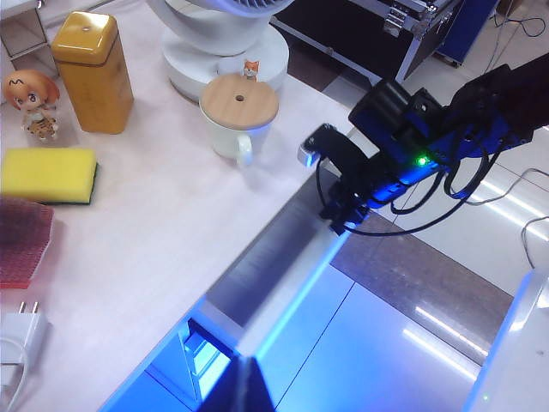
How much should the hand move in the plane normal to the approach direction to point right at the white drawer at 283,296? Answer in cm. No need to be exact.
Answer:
Right: 1cm / down: 26cm.
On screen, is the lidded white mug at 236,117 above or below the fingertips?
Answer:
Above.
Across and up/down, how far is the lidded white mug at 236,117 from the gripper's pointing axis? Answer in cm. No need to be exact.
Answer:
Left: 5cm / down: 6cm.
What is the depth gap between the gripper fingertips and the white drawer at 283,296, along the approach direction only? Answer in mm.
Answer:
Roughly 308mm.
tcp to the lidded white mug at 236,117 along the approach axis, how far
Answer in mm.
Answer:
Roughly 428mm.
